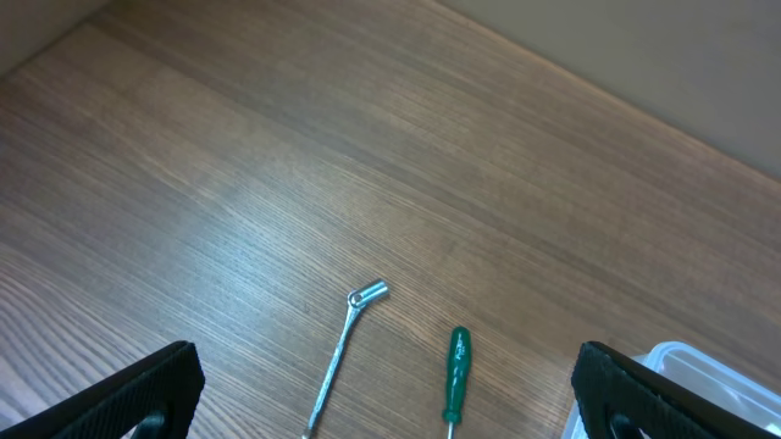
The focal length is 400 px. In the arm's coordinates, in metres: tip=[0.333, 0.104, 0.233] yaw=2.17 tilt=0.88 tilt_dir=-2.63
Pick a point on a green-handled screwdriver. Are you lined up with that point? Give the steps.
Green-handled screwdriver: at (459, 354)
Spot straight below the gripper: (354, 384)
Offset right in the image ≈ 0.085 m
Offset up in the image ≈ 0.025 m
Image right, in the arm's axes = (cos(yaw), sin(yaw)) = (cos(2.17), sin(2.17)) = (-0.564, 0.826)
Image up, in the arm's axes = (-sin(yaw), cos(yaw)) = (-0.826, -0.564)
Move = offset right * image right + offset up * image up = 0.085 * (-0.564, 0.826) + 0.025 * (-0.826, -0.564) = (-0.069, 0.056) m
New position = tip + move = (0.333, 0.104) + (-0.069, 0.056) = (0.264, 0.160) m
Length of the move = sqrt((-0.069)^2 + 0.056^2) = 0.089 m
Lined up (within 0.02 m)? 0.089 >= 0.02, so no
